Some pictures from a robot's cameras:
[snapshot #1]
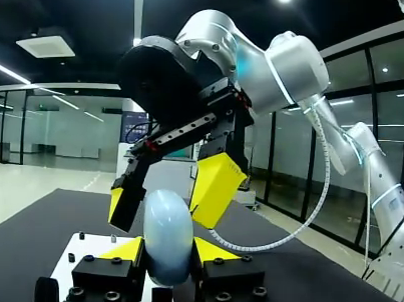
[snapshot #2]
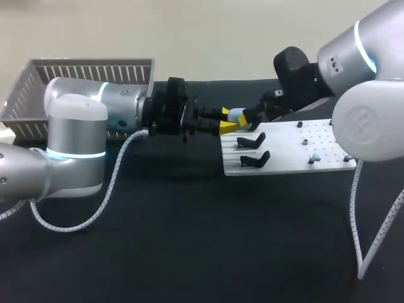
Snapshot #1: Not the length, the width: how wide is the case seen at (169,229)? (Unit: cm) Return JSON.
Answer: {"value_cm": 2.6}
